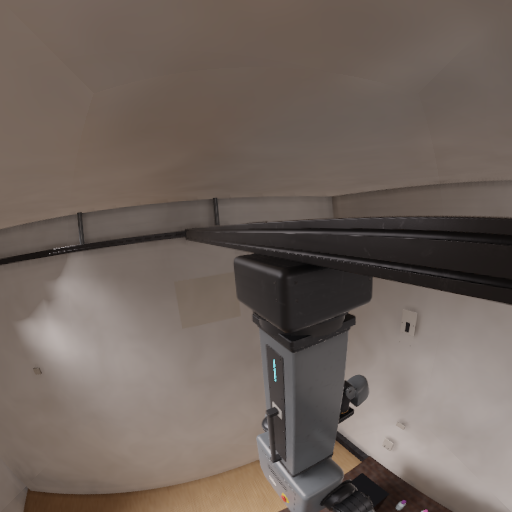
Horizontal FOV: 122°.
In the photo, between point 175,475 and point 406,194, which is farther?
point 175,475

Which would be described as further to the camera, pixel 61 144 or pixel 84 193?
pixel 84 193

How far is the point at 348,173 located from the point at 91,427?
2416mm

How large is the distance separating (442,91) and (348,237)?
26.6 centimetres

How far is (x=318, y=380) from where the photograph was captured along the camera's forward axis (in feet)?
1.50

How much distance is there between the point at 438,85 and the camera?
0.20m

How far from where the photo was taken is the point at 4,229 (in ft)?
3.05

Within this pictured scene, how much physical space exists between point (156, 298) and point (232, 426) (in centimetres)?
137.2

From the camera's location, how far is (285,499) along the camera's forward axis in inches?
20.01

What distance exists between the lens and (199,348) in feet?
5.23

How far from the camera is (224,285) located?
1.64 metres

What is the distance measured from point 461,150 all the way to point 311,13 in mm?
618

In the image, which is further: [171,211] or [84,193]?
[171,211]

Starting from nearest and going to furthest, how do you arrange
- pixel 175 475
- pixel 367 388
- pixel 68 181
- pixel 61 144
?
pixel 61 144 < pixel 68 181 < pixel 367 388 < pixel 175 475

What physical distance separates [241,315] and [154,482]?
204.2cm

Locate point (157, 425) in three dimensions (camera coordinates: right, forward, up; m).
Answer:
(-0.791, 1.483, -1.362)

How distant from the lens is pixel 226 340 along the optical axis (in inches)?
66.15

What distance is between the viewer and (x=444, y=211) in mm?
1093

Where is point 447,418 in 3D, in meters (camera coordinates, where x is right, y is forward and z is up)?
(1.349, 1.027, -1.145)

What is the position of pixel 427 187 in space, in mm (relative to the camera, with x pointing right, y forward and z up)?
(1050, 1170, 419)

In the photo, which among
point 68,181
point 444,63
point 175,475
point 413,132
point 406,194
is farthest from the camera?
point 175,475

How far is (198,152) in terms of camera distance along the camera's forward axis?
518mm

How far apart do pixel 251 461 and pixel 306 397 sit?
2.42 meters
